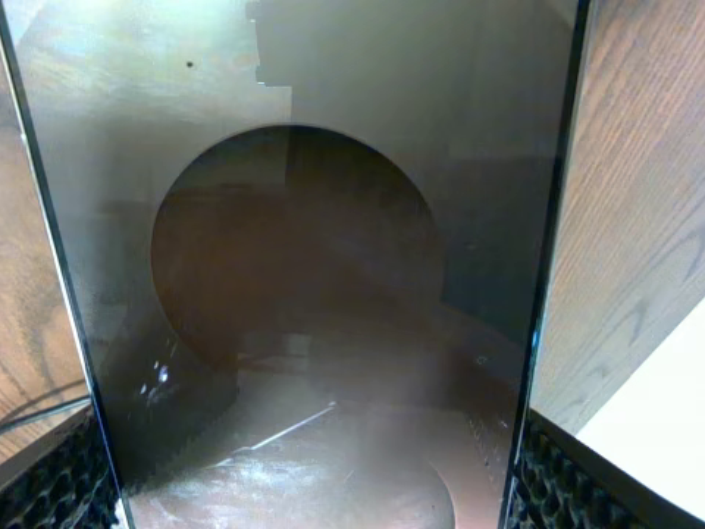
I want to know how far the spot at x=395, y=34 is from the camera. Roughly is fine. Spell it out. Sixty-five millimetres
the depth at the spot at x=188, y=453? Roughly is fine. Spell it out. Eighty-eight millimetres
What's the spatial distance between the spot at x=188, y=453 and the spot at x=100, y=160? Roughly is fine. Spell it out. Fifty-five millimetres
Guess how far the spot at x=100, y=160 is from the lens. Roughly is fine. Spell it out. Seventy millimetres
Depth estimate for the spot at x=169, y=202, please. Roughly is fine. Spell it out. Seventy-three millimetres
